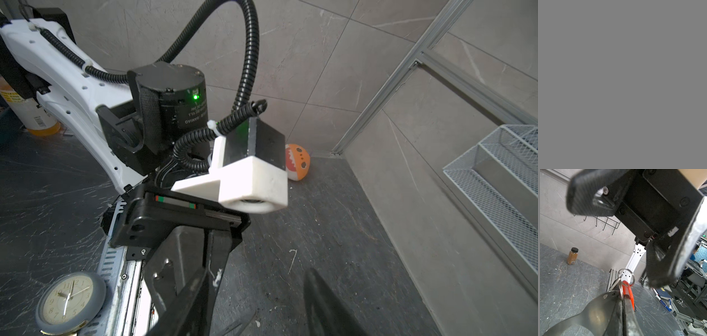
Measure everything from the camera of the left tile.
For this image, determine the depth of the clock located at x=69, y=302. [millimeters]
318 mm from the camera.

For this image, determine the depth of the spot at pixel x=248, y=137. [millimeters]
105 mm from the camera.

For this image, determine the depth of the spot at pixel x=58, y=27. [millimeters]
277 mm from the camera.

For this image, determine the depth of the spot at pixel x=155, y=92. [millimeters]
149 mm from the camera.

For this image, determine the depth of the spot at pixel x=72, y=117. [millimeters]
316 mm from the camera.

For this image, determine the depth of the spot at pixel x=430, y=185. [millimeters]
580 mm from the camera.

